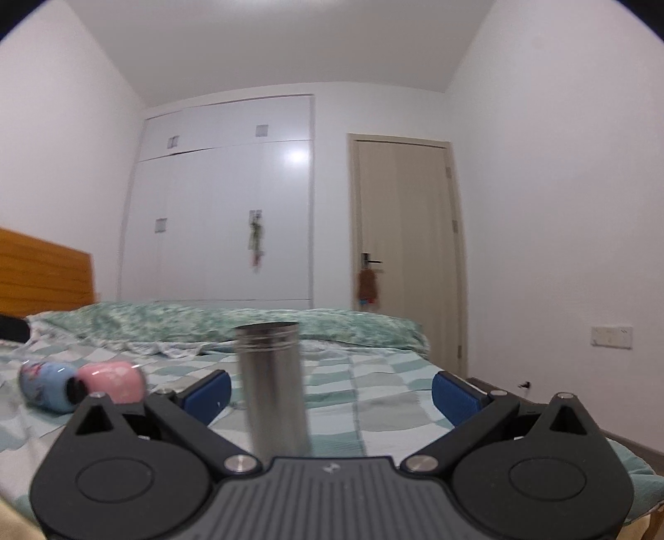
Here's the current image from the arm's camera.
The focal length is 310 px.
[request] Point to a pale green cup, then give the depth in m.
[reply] not in frame
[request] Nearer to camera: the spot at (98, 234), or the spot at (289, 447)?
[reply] spot at (289, 447)
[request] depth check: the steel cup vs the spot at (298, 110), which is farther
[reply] spot at (298, 110)
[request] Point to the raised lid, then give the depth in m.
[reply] no raised lid in view
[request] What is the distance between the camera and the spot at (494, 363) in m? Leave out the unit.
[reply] 1.91
